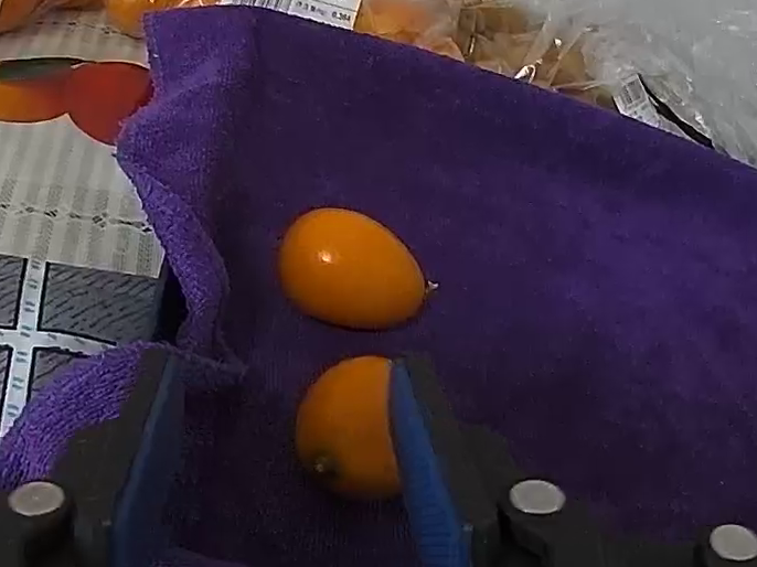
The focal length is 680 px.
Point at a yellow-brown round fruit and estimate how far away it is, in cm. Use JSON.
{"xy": [348, 269], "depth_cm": 17.5}
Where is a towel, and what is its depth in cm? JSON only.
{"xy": [617, 275], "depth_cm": 23.7}
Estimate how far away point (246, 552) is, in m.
0.135
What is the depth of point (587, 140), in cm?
26.4
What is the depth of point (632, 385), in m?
0.197
